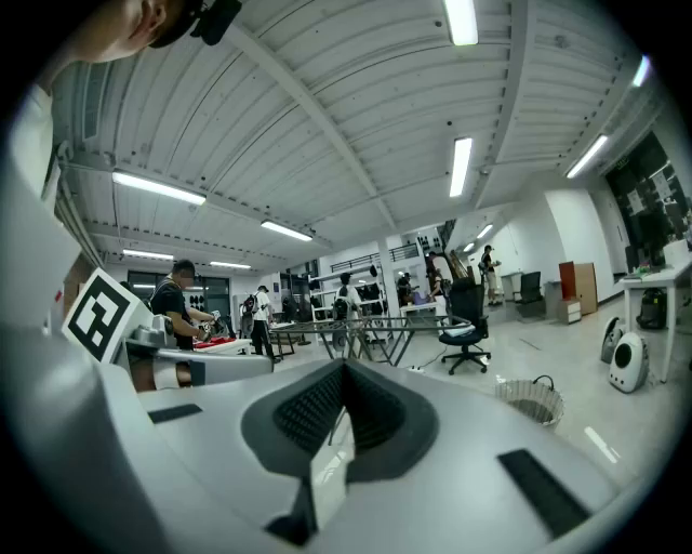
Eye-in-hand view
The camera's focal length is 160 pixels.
please estimate depth for the point at (408, 173)
approx. 2.27 m
Which one is closer to the lens, the point at (371, 233) or the point at (343, 201), in this image?
the point at (343, 201)
am i right that the point at (416, 163) is further from camera than the point at (474, 332)
Reply YES or NO.
YES
the point at (245, 146) further from lens than the point at (316, 346)
Reply YES or NO.
NO
Estimate the true distance between the point at (474, 332) and the point at (245, 146).
approx. 3.43 m
